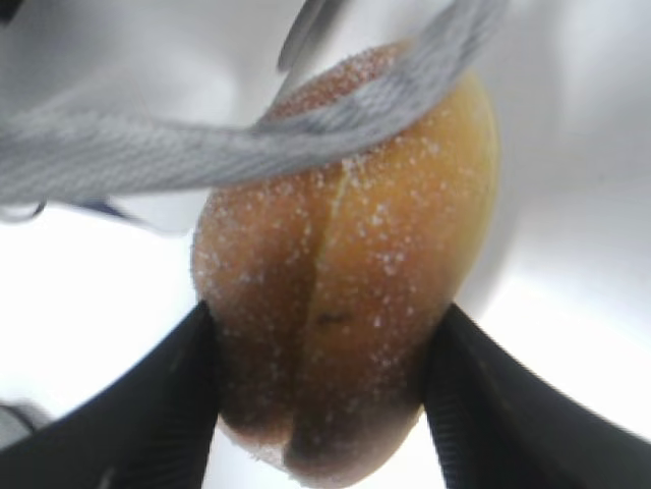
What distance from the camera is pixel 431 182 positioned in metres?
0.094

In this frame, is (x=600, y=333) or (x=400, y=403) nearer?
(x=400, y=403)

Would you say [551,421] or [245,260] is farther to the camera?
[245,260]

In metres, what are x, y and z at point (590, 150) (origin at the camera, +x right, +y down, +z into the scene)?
(0.080, -0.023, 0.153)

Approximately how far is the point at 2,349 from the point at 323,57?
35.5cm

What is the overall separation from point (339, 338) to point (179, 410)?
0.099ft

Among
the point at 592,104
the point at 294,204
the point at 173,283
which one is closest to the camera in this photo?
the point at 294,204

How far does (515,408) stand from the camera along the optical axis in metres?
0.074

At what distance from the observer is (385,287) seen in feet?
0.303

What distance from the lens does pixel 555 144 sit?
0.517ft

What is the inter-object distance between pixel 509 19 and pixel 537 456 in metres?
0.137

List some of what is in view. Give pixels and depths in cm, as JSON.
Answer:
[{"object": "bread", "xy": [347, 285], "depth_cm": 9.1}]

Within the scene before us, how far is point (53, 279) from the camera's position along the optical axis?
333 millimetres

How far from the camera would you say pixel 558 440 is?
0.065 metres

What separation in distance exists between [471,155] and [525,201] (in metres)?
0.074

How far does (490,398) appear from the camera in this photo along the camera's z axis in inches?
3.01

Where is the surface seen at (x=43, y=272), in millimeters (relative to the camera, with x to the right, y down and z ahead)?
(-191, 31, 339)

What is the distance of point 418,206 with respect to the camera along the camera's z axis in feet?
0.305
